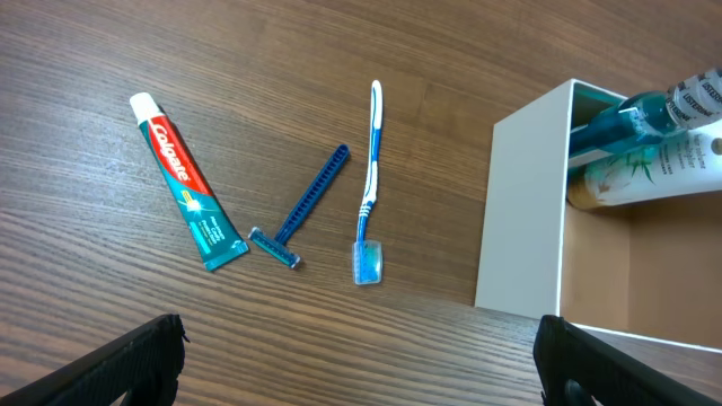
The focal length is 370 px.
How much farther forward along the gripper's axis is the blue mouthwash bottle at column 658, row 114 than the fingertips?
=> roughly 174 millimetres
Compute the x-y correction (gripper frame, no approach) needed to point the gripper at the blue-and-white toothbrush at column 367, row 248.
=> right 5 millimetres / down 101 millimetres
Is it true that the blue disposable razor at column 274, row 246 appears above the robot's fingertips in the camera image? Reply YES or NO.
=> YES
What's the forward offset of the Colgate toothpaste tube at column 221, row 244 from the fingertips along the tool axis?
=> roughly 171 millimetres
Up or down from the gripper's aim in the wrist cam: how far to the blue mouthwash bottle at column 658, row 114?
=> up 19 millimetres
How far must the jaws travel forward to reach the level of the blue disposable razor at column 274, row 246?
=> roughly 178 millimetres
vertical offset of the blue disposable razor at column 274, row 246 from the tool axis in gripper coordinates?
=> down 87 millimetres
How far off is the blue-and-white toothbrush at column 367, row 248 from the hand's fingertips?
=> roughly 219 millimetres
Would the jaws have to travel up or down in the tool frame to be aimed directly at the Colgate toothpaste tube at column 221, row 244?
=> down
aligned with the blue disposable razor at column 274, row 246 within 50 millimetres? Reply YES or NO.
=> NO
